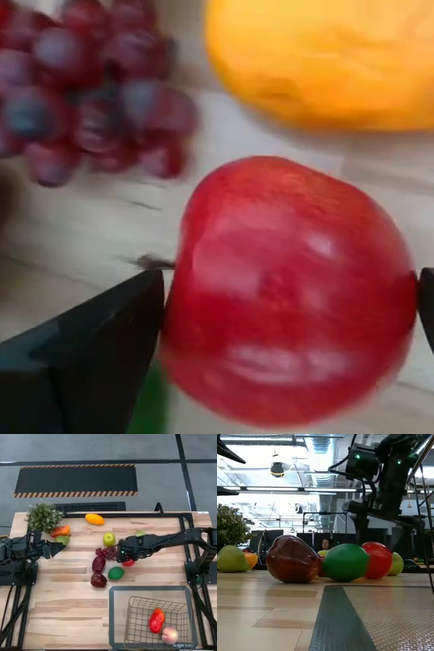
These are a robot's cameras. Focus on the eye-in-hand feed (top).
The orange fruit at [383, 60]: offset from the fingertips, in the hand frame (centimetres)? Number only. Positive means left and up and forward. (-2.7, 5.9, 2.4)
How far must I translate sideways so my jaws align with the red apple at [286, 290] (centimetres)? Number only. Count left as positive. 0.2
